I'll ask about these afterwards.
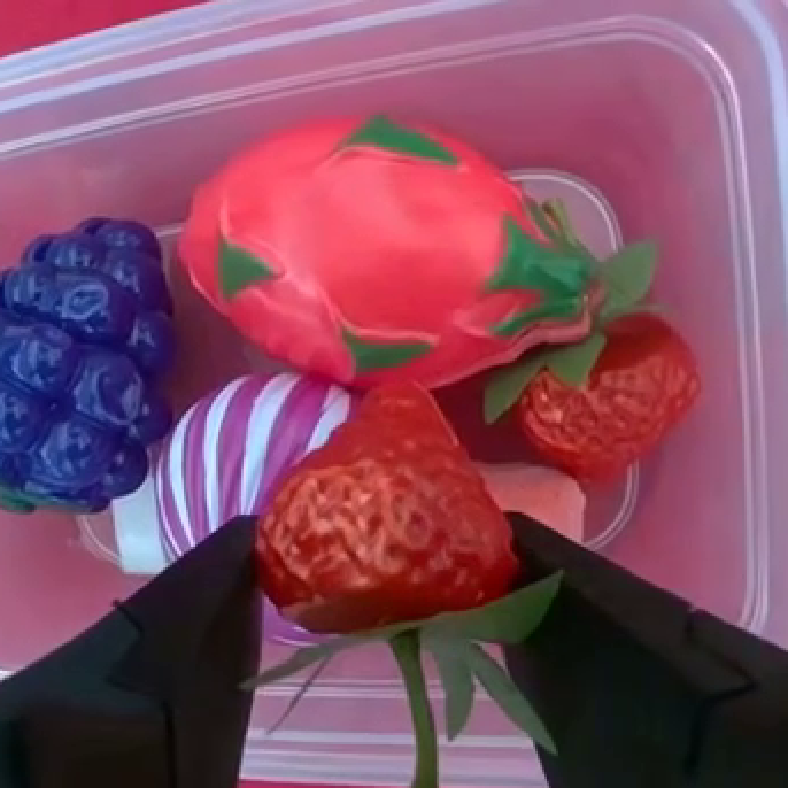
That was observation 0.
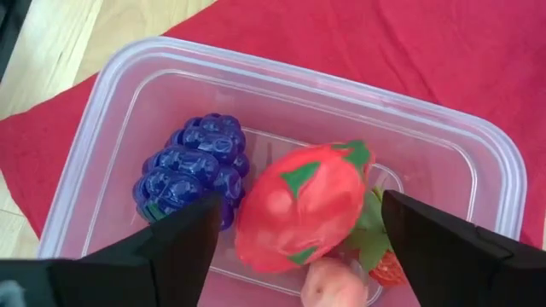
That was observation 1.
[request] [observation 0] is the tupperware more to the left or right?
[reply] right
